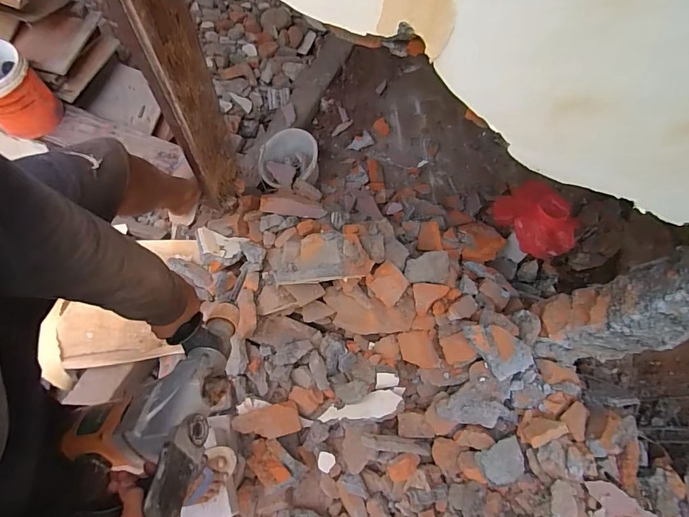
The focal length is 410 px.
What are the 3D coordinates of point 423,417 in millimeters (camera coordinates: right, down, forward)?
(244, 491, 1255)

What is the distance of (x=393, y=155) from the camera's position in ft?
5.929

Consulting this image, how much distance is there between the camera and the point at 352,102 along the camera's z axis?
6.649 feet

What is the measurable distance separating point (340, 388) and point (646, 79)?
1.186m

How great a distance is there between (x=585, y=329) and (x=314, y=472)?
0.968 metres

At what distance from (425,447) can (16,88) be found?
1518 millimetres

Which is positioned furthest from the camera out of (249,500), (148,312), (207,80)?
(249,500)

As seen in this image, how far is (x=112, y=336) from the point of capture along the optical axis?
1401 millimetres

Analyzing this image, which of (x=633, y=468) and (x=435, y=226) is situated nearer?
(x=633, y=468)

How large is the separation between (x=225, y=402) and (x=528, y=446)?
0.947 meters

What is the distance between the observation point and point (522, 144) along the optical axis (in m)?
0.541

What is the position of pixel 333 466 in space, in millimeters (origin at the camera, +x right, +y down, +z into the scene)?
(-35, 698, 1367)

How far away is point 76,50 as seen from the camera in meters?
1.251

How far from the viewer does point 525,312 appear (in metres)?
1.168

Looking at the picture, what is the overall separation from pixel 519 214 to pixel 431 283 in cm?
37.9

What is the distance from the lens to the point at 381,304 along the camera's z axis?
1.260 meters

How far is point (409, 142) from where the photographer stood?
72.68 inches

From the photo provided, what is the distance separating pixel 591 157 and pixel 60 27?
1479 millimetres

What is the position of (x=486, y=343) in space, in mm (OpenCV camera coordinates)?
(383, 229, 1096)

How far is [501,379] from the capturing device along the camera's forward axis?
1.136 metres

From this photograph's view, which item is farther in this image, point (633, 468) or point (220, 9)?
point (220, 9)

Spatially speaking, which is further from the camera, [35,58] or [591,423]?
[35,58]

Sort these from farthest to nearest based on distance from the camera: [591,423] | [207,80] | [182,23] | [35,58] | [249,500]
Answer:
1. [249,500]
2. [35,58]
3. [591,423]
4. [207,80]
5. [182,23]
